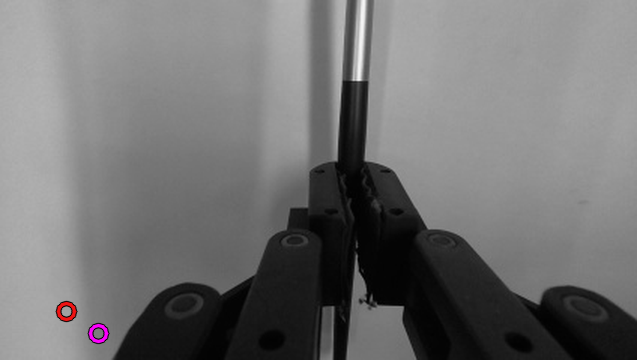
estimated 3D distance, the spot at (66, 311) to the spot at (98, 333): 16 millimetres
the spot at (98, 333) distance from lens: 140 millimetres
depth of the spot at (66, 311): 138 millimetres
